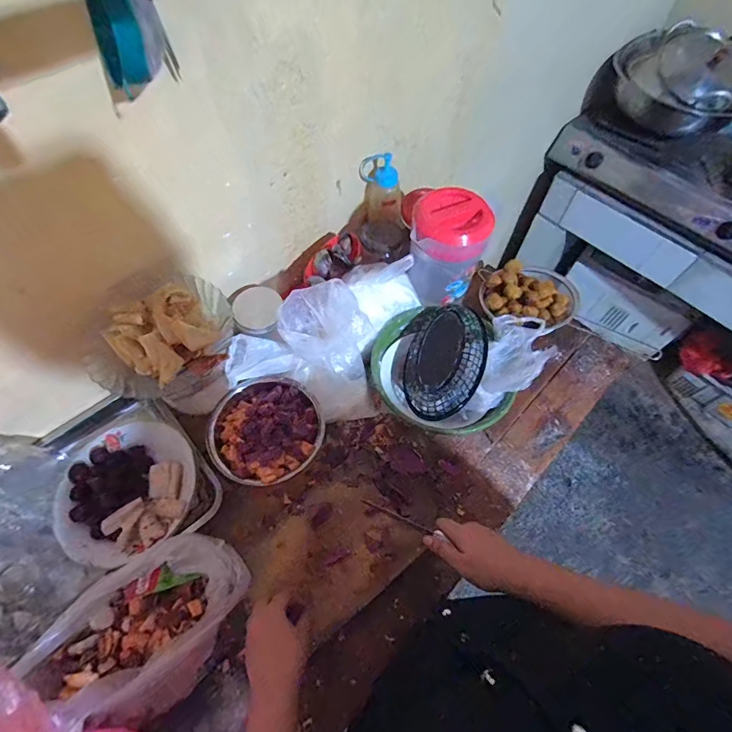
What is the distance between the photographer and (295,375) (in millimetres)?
684

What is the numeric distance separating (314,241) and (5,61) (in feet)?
1.642

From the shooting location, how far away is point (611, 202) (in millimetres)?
1284

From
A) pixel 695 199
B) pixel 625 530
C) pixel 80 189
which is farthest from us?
pixel 625 530

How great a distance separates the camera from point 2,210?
1.430ft

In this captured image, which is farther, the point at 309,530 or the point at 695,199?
the point at 695,199

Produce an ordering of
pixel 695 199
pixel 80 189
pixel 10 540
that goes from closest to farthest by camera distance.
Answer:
pixel 80 189, pixel 10 540, pixel 695 199

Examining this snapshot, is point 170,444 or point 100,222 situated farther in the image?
point 170,444

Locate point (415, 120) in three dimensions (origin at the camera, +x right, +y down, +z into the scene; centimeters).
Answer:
(9.9, -49.1, 79.4)

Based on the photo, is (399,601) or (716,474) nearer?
(399,601)

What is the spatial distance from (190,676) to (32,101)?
25.50 inches

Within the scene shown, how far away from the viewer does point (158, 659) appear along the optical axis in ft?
1.529

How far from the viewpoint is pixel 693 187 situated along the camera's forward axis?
1184mm

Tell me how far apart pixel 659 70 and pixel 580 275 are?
66.1 cm

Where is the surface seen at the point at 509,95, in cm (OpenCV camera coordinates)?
(51.7, -97.5, 143.0)

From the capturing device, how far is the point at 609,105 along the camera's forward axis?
124.4 cm

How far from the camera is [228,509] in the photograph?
2.027 feet

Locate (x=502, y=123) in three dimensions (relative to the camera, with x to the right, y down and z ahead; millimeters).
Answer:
(494, -874, 1432)

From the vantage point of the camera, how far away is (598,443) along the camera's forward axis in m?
1.483

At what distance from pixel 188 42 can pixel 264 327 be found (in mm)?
387

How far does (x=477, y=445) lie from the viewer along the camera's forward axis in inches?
26.90

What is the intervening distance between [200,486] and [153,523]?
7.8 centimetres

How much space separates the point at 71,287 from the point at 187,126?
266 millimetres
